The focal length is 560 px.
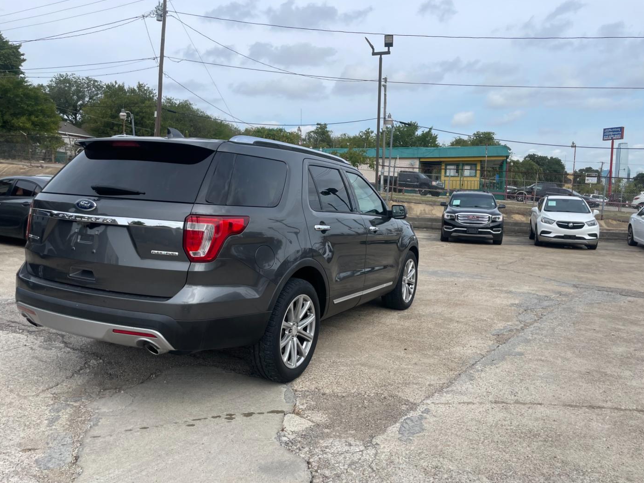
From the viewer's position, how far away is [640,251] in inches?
649

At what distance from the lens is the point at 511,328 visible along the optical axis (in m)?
6.26

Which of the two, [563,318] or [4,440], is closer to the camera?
[4,440]

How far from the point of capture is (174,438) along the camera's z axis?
3.33m

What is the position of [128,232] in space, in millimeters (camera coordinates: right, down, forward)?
(-1240, -56, 3577)

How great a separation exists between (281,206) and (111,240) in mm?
1237

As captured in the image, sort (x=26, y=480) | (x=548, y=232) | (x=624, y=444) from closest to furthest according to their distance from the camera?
(x=26, y=480) → (x=624, y=444) → (x=548, y=232)

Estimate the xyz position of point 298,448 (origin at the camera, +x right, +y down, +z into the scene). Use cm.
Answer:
(-14, 121, 325)

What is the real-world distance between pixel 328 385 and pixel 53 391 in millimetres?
1989

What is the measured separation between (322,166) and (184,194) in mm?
1795

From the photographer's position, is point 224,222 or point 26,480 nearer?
point 26,480

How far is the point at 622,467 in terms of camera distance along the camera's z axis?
3.15m

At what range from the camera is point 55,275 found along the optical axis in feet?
12.5

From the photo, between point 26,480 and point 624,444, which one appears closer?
point 26,480

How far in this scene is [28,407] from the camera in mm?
3682

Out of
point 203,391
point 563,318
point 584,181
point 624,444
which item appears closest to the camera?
point 624,444

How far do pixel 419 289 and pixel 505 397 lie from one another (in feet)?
14.3

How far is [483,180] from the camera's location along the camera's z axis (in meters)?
29.8

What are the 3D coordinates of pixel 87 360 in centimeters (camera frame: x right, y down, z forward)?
(-195, 98, 463)

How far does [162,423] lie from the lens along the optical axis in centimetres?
353

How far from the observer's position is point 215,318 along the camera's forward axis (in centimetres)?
358

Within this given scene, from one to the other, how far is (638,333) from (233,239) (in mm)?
4955

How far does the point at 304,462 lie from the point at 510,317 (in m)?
4.41
